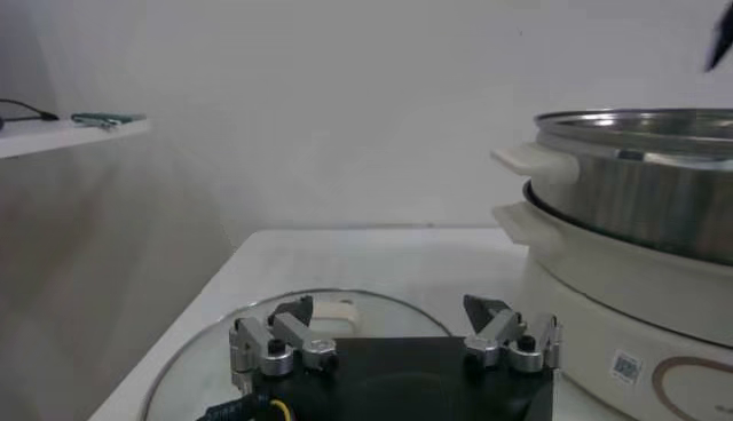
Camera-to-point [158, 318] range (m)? approx. 0.795 m
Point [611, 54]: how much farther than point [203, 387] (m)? approx. 0.249 m
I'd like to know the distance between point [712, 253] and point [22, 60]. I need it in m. approx. 0.937 m
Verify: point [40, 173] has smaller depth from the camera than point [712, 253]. no
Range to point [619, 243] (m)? approx. 0.253 m
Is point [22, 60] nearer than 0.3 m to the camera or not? no
